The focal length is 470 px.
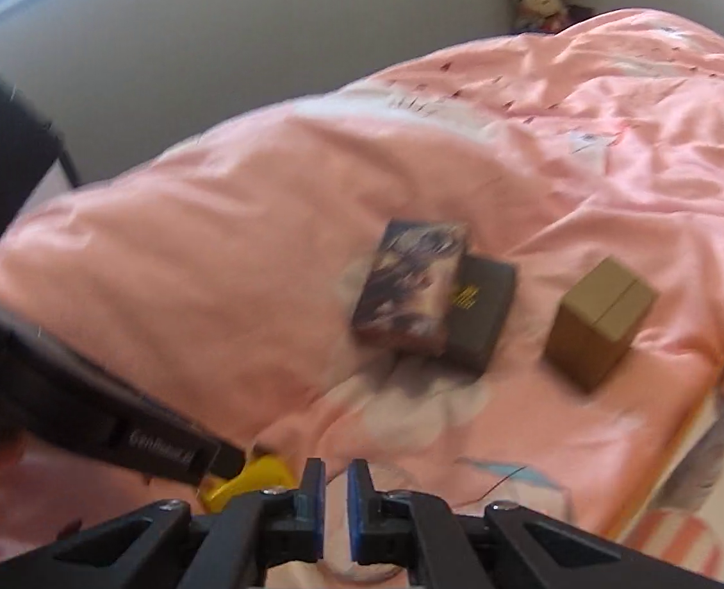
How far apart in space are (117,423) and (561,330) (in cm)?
24.5

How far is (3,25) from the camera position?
80.9 centimetres

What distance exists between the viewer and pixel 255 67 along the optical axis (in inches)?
53.45

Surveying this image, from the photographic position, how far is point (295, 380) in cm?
28.3

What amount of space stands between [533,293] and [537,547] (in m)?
0.28

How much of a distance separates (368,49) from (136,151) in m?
0.88

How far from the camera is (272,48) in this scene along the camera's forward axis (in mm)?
1361

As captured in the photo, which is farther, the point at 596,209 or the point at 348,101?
the point at 348,101

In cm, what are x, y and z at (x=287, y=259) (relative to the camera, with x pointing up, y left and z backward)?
(2.2, 4.6, -29.6)

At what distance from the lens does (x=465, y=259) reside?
1.071 feet

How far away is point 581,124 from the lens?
1.717 ft

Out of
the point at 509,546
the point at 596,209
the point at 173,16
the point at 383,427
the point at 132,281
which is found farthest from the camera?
the point at 173,16

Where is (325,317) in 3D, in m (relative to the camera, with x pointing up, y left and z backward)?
(-0.015, 0.023, -0.299)

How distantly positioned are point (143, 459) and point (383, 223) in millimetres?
261

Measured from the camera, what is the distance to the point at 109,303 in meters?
0.23

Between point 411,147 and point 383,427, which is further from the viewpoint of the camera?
point 411,147

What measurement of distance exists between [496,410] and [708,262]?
8.65 inches

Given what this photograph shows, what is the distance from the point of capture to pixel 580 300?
261mm

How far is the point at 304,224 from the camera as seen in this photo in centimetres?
32.0

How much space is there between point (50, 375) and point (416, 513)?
0.10 metres

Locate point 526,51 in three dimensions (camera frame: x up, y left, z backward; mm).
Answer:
(370, -248, -625)

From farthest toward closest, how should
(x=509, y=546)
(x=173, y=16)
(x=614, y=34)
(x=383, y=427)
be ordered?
(x=173, y=16) > (x=614, y=34) > (x=383, y=427) > (x=509, y=546)

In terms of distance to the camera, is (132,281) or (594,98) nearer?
(132,281)
